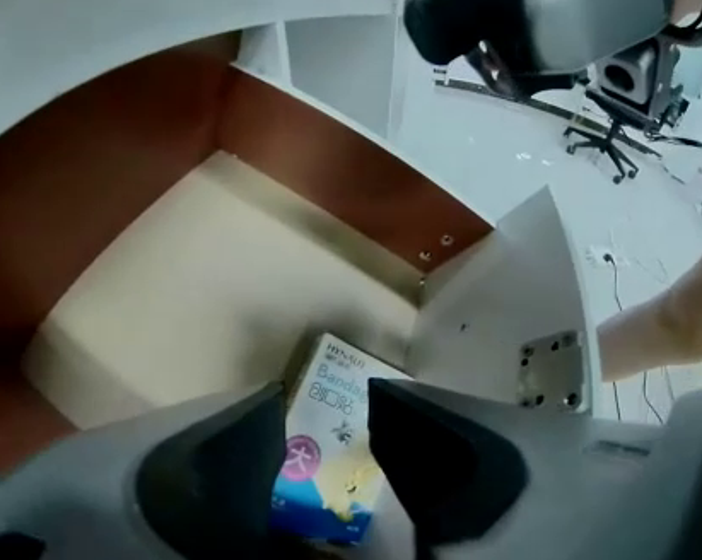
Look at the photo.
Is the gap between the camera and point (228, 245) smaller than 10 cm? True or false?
false
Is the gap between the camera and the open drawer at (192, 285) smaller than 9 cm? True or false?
false
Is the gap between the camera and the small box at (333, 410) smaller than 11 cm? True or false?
false
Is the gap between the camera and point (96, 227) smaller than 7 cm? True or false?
false
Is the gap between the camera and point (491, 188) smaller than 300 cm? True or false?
true
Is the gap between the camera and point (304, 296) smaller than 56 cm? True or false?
true
